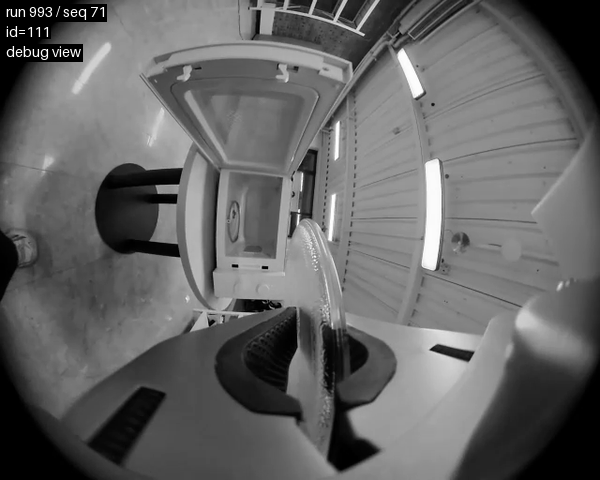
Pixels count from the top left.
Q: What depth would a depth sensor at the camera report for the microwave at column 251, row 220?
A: 0.45 m
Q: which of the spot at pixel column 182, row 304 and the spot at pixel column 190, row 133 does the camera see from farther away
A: The spot at pixel column 182, row 304
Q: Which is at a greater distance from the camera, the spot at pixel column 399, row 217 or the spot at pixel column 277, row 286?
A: The spot at pixel column 399, row 217
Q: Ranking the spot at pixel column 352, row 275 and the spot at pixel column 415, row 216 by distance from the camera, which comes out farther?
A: The spot at pixel column 352, row 275
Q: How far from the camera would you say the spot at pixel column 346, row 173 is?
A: 3.28 m
